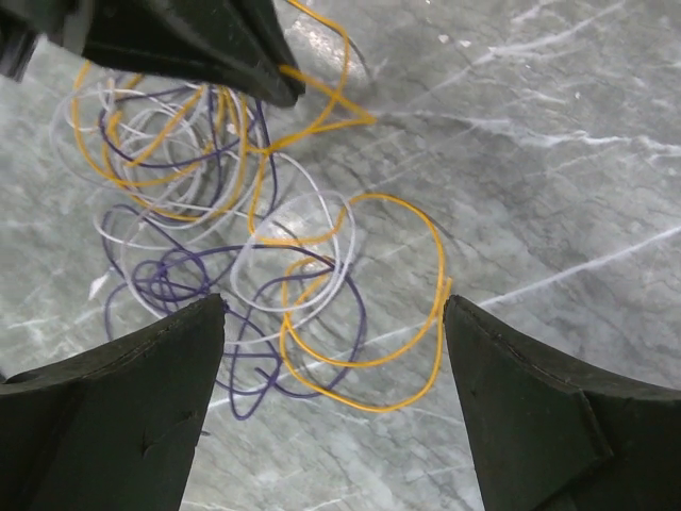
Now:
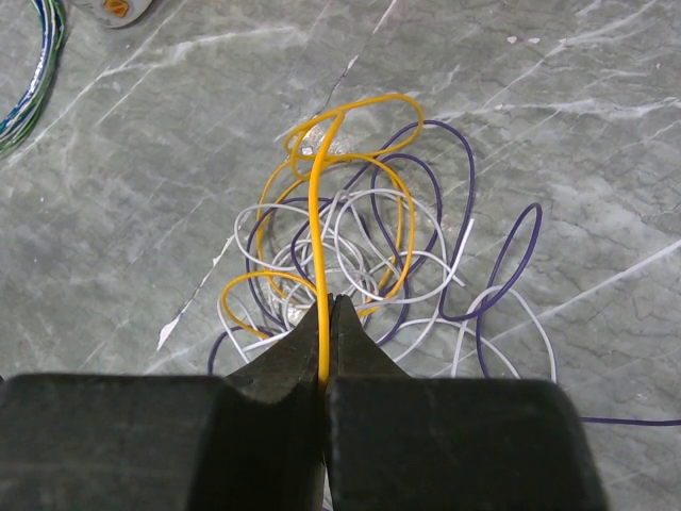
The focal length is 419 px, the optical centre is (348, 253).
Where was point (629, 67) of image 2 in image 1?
[550, 91]
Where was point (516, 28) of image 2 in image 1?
[450, 26]
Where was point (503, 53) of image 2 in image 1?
[433, 53]
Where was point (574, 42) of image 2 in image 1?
[503, 52]
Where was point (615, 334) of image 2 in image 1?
hidden
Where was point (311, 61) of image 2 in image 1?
hidden
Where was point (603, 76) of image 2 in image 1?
[524, 96]
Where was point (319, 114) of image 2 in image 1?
hidden
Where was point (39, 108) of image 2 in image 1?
out of view
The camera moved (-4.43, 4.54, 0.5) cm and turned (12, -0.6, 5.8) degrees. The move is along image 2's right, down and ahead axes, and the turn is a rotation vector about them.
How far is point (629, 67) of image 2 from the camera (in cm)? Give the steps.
In image 1: (550, 91)
Lens distortion: small
Without the rotation = (550, 91) rotated by (-12, 0.6, -5.8) degrees = (531, 167)
Shift in y = 167 - 67 = 100 px
Pixels from centre = 167 - 253 = -86 px
Depth = (focal length · move down - pixels from centre · move ahead) / shift = (419 · 4.54 - (-86) · 0.5) / 100 = (1902.26 - (-43)) / 100 = 1945.26 / 100 = 19.5 cm
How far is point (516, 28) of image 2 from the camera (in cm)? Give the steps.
In image 1: (450, 26)
Lens distortion: small
Without the rotation = (450, 26) rotated by (-12, 0.6, -5.8) degrees = (428, 121)
Shift in y = 121 - 28 = 93 px
Pixels from centre = 121 - 253 = -132 px
Depth = (focal length · move down - pixels from centre · move ahead) / shift = (419 · 4.54 - (-132) · 0.5) / 93 = (1902.26 - (-66)) / 93 = 1968.26 / 93 = 21.2 cm
